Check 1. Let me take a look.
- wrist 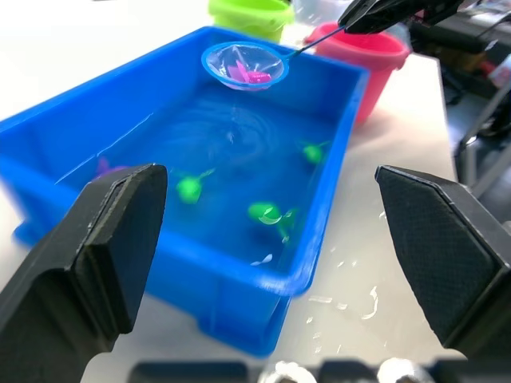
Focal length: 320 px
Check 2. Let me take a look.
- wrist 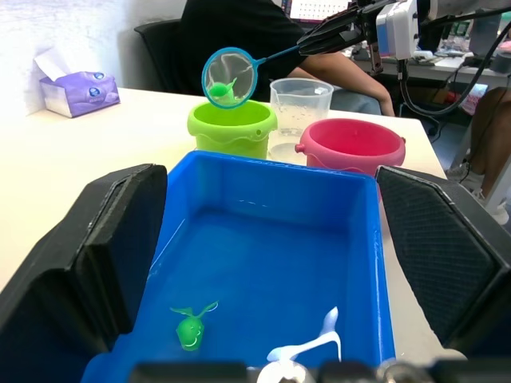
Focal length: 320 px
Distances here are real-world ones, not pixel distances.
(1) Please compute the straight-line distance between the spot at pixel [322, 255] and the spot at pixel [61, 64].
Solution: ~723 millimeters.
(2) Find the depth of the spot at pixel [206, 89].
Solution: ~398 millimeters.
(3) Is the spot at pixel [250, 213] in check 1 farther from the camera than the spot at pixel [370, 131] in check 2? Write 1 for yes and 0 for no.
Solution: 0
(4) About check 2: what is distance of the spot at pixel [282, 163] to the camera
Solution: ~310 millimeters.
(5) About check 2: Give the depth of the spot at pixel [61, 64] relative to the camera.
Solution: ~696 millimeters.
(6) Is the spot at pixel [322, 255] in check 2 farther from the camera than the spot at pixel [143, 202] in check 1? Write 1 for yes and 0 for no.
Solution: 1
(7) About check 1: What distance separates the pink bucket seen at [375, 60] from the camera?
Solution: ~333 millimeters.
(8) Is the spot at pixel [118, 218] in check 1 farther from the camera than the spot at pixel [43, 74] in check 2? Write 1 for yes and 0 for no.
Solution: 0
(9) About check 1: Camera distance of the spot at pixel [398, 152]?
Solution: ~371 millimeters.
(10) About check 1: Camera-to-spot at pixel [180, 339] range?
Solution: ~176 millimeters.
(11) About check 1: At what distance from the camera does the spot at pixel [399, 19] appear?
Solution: ~287 millimeters.
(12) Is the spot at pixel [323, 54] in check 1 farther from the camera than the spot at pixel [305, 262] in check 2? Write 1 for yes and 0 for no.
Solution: 1
